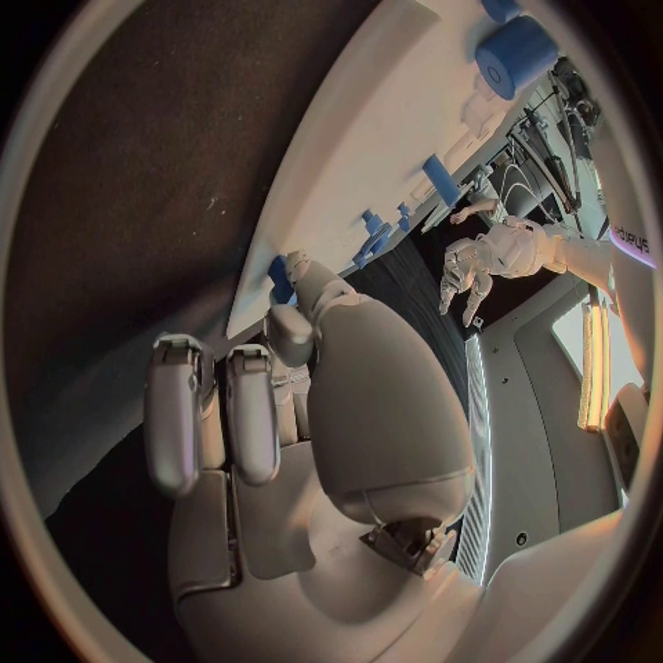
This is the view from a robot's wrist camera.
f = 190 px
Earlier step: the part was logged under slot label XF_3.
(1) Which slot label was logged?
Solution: XF_3
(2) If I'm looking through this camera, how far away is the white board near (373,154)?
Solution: 0.076 m.
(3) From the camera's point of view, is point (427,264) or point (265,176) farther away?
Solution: Point (427,264).
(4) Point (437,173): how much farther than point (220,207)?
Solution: 0.049 m.
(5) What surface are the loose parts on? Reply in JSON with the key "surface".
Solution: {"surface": "pale tabletop or board"}
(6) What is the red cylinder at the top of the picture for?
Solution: Can't tell its use, but it's blue, not red.
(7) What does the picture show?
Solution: A wide-angle view from a robot's wrist shows its grey hand near a pale table with blue parts on it, and another robotic hand in the background.
